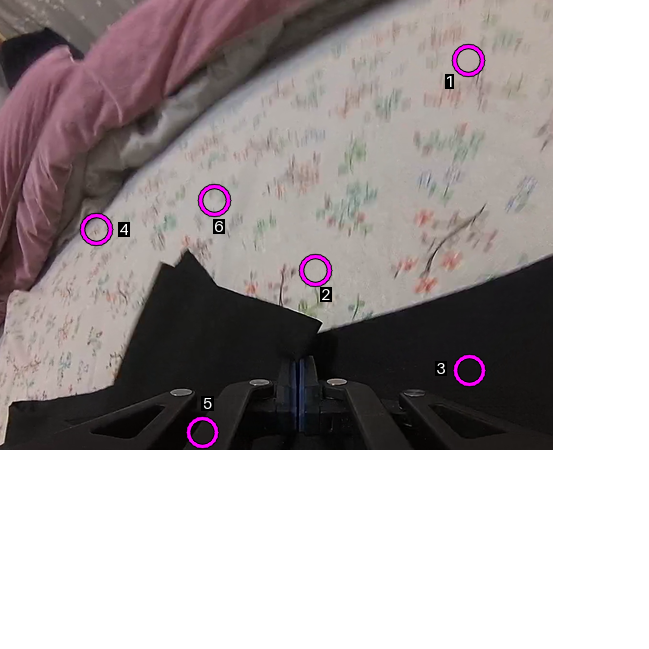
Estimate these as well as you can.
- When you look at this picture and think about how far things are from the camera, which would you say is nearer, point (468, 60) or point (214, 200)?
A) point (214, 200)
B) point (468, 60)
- B)
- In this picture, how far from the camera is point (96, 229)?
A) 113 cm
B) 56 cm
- B)
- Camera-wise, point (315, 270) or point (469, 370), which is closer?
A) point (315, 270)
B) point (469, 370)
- B)
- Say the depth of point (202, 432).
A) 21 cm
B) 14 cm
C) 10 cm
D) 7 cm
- D)
